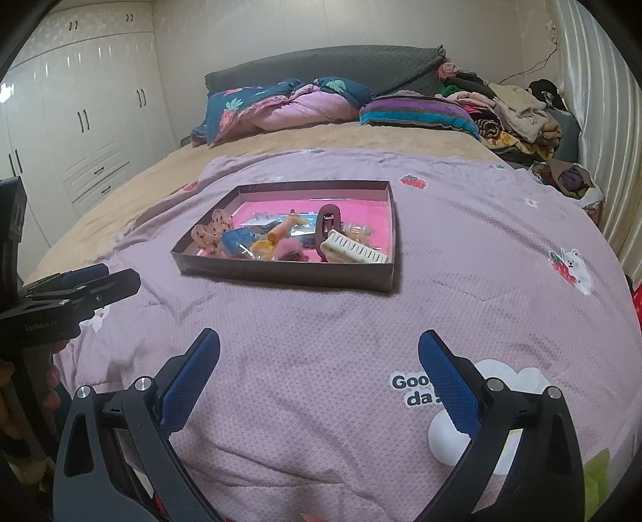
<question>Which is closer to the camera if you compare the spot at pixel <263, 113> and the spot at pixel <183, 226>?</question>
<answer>spot at pixel <183, 226></answer>
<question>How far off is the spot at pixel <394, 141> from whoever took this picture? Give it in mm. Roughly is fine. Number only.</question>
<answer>804</answer>
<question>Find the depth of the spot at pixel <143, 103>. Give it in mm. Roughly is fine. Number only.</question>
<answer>1721</answer>
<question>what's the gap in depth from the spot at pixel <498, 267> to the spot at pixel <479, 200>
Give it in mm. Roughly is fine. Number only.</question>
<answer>126</answer>
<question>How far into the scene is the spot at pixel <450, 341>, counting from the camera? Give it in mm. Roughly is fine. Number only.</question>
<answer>204</answer>
